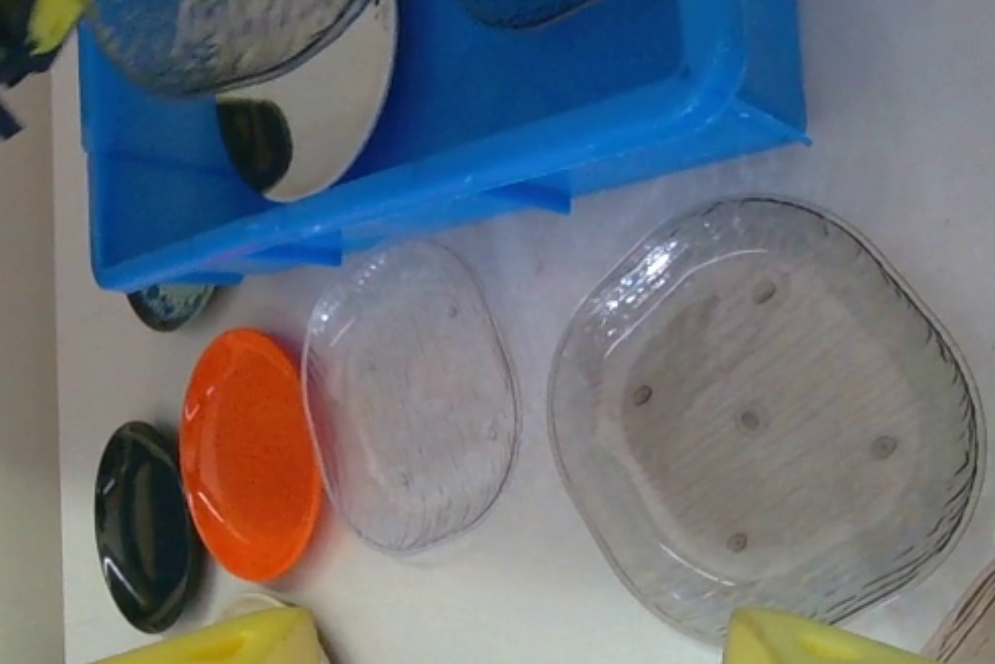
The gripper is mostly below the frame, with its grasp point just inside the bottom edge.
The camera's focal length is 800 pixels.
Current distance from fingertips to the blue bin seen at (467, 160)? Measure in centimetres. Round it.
18 cm
